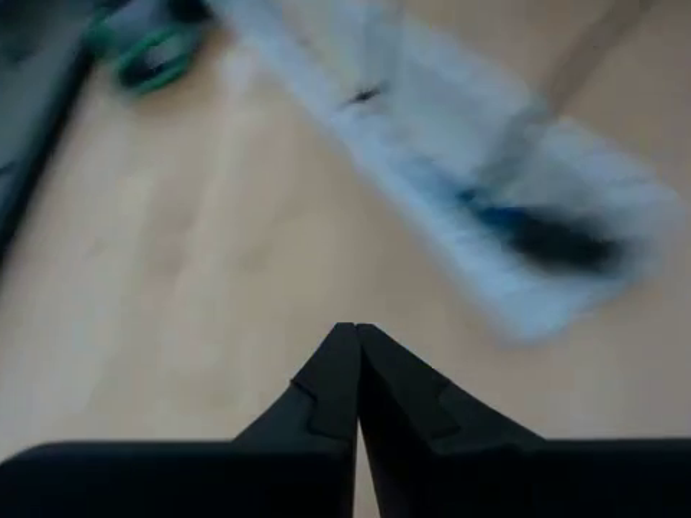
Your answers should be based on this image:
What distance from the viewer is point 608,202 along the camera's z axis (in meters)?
0.188

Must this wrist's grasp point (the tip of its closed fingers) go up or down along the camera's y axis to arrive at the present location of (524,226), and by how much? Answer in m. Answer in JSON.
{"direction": "up", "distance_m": 0.033}

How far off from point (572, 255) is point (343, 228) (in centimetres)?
10.0

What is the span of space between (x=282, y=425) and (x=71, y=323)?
0.257 meters

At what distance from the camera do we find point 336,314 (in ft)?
0.676

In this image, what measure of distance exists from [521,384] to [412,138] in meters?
0.132

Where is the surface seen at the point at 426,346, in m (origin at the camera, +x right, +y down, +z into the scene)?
(0.032, 0.034, 0.185)

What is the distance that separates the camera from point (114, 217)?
0.299 metres

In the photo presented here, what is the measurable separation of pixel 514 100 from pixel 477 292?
103mm

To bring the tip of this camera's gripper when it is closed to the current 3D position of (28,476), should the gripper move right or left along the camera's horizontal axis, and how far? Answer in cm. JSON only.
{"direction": "left", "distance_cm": 2.8}

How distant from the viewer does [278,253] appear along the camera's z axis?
9.23 inches

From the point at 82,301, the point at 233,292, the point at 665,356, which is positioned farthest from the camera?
the point at 82,301

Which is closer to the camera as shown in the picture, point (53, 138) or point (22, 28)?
point (53, 138)

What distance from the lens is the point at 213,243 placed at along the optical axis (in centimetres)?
25.5

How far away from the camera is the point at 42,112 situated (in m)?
0.396

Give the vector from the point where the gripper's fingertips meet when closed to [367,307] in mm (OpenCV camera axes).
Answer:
(5, 1, 92)

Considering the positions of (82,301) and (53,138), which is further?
(53,138)

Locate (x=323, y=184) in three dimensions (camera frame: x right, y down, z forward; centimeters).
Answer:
(-1.2, -3.9, 24.7)

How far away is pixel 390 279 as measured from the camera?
0.205m

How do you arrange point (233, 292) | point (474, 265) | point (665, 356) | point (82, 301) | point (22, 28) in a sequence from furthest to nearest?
point (22, 28) → point (82, 301) → point (233, 292) → point (474, 265) → point (665, 356)

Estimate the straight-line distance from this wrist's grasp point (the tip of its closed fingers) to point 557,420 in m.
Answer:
0.088

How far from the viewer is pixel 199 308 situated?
235 millimetres

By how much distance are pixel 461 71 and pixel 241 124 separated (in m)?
0.138

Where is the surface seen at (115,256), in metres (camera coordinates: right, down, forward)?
(-0.142, -0.001, 0.280)

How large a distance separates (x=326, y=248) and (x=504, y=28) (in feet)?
0.511

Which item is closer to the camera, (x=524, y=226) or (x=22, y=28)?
(x=524, y=226)

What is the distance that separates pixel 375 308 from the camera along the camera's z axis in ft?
0.658
